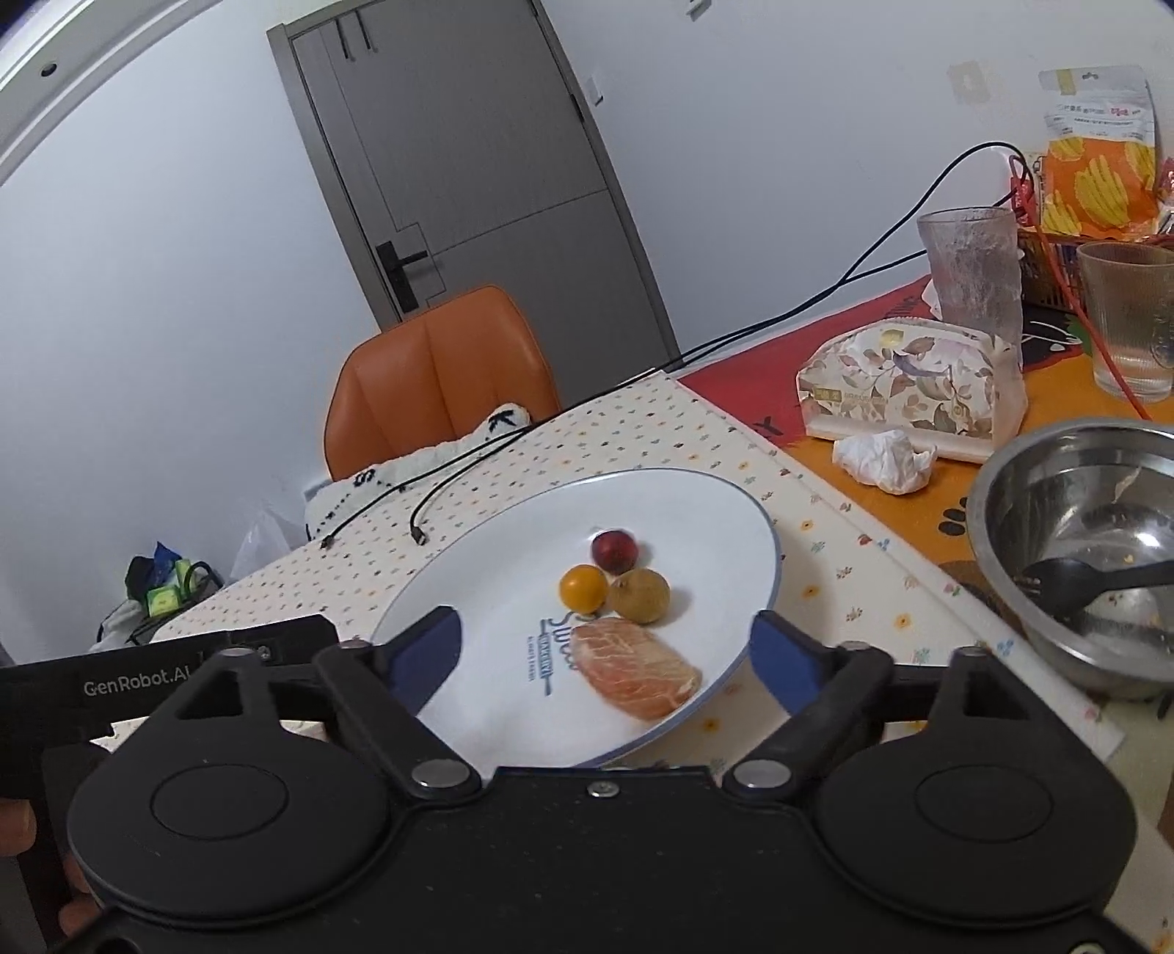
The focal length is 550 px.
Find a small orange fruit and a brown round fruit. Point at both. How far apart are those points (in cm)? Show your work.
Small orange fruit: pixel (584, 588), depth ≈ 26.8 cm
Brown round fruit: pixel (640, 596), depth ≈ 24.4 cm
Difference in the image plane ≈ 2.6 cm
Depth difference = 26.8 - 24.4 = 2.4 cm
Straight-line distance = sqrt(difference in the image plane^2 + depth difference^2) = sqrt(2.6^2 + 2.4^2) = 3.5 cm
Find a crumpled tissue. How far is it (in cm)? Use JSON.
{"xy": [885, 459], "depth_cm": 27.4}
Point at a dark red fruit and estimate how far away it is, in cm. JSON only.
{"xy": [615, 551], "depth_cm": 29.0}
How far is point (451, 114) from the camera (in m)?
1.40
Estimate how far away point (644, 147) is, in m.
1.32
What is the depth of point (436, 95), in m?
1.36
